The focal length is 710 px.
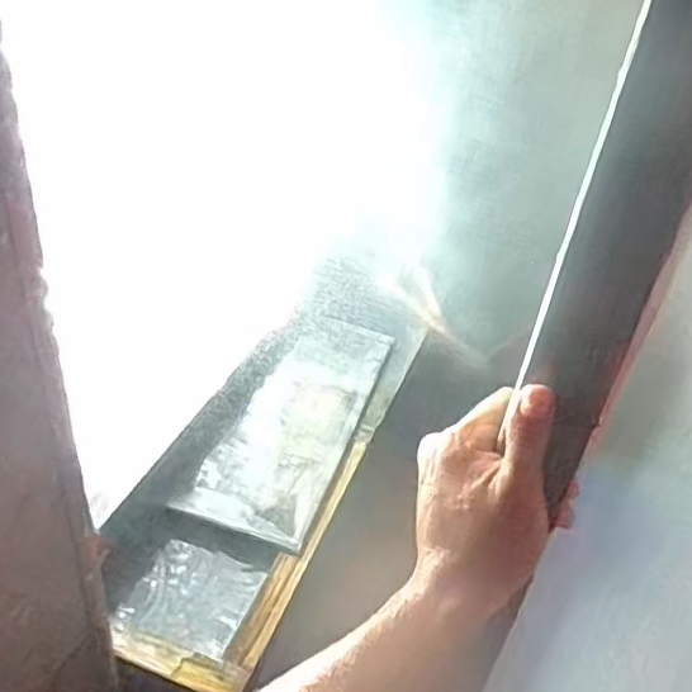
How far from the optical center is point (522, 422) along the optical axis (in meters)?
0.34

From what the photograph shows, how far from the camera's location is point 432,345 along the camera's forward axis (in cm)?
100.6

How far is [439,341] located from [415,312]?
0.06 meters

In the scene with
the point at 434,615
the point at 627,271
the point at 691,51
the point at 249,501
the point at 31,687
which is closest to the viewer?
the point at 691,51

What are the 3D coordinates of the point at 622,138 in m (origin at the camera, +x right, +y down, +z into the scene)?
(0.110, -0.083, 0.282)

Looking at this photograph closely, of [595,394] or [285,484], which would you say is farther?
[285,484]

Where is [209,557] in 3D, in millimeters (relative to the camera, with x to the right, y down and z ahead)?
(-131, 204, 681)

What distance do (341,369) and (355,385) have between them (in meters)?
0.03

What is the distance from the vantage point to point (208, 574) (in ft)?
2.22

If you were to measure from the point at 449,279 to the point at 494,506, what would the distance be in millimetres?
666

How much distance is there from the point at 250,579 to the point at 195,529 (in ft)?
0.24

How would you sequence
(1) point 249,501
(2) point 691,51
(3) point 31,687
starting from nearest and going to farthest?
(2) point 691,51 < (3) point 31,687 < (1) point 249,501

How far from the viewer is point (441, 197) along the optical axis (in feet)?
3.15

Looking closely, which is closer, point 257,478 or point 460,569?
point 460,569

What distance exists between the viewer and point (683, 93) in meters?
0.27

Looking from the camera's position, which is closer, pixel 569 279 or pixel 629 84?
pixel 629 84

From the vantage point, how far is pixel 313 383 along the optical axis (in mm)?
847

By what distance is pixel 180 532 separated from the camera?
0.68 m

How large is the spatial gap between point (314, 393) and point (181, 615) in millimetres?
290

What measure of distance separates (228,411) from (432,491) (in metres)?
0.41

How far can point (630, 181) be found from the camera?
0.29 metres

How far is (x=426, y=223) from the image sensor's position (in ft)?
3.18

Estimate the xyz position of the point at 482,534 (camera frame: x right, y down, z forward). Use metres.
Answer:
(0.069, 0.095, 0.358)
